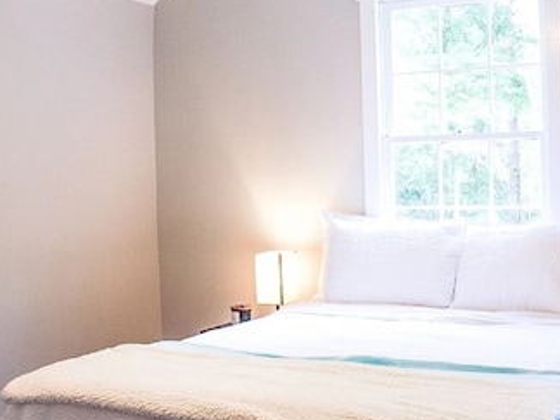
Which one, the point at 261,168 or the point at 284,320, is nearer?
the point at 284,320

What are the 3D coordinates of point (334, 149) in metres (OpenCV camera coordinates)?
(0.27, -0.30, 4.37)

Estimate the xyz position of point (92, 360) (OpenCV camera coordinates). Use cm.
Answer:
(-61, 49, 290)

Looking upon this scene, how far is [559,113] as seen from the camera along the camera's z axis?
3.83m

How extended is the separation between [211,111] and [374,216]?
109cm

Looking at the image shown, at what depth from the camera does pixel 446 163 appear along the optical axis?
13.7 feet

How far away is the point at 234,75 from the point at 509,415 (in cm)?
291

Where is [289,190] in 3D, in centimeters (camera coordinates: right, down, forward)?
(5, -10, 451)

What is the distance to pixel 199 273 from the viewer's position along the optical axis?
15.7 ft

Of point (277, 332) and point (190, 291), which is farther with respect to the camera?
point (190, 291)

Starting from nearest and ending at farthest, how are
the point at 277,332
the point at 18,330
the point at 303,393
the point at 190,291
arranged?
the point at 303,393 < the point at 277,332 < the point at 18,330 < the point at 190,291

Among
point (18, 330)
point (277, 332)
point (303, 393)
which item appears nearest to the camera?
point (303, 393)

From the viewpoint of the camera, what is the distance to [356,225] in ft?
13.4

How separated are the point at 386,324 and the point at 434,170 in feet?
3.43

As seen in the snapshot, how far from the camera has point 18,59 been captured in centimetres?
402

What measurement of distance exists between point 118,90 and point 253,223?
996mm

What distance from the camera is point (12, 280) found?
13.1 ft

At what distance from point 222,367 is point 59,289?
1.77m

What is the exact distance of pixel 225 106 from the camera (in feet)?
15.3

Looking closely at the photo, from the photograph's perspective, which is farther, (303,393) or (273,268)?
(273,268)

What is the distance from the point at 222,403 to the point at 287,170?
2.29 metres

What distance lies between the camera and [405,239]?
3898mm

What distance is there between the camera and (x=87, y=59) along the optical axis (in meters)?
4.40
